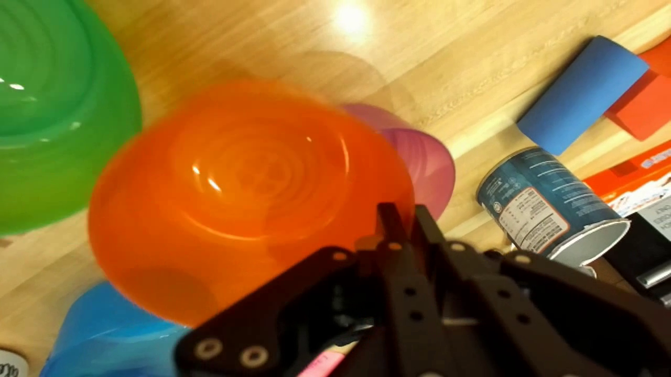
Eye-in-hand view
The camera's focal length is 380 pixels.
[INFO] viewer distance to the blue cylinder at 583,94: 0.254 m
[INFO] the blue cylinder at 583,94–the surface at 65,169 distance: 0.307 m
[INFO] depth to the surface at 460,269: 0.114 m
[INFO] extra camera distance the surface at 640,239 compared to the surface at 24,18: 1.988 m
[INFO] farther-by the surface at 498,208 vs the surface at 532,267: 0.209 m
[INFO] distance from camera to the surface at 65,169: 0.188 m
